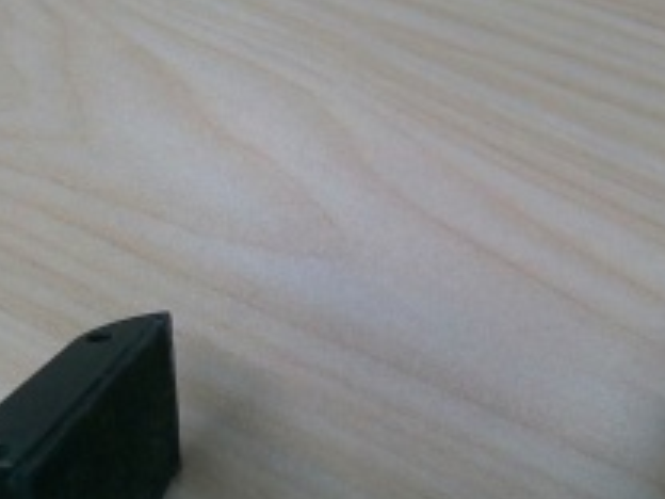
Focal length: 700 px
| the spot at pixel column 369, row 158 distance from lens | 13.0 centimeters |
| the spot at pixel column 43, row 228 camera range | 12.6 centimeters |
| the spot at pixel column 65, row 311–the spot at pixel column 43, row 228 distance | 1.8 centimeters |
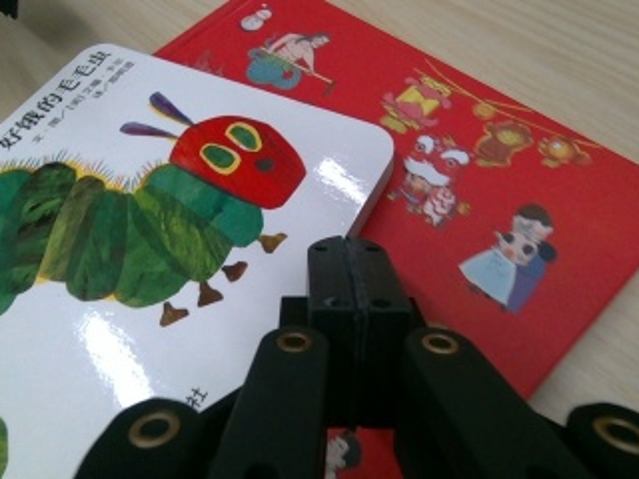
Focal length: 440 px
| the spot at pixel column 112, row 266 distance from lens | 11.1 centimeters |
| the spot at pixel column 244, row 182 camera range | 12.1 centimeters |
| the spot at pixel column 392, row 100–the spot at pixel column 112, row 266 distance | 9.9 centimeters |
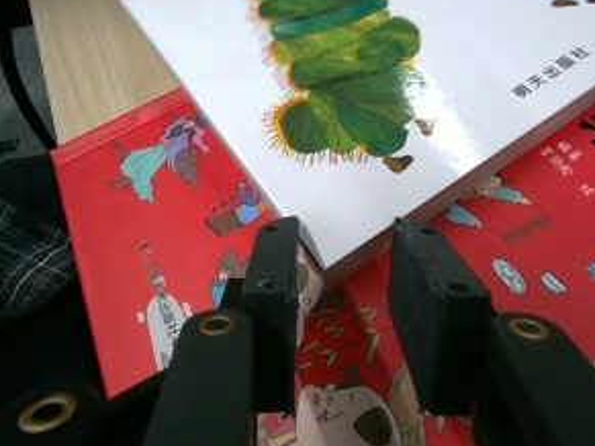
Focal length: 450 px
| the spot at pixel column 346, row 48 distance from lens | 12.8 centimeters |
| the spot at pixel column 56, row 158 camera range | 15.4 centimeters |
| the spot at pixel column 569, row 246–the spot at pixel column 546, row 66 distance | 4.5 centimeters |
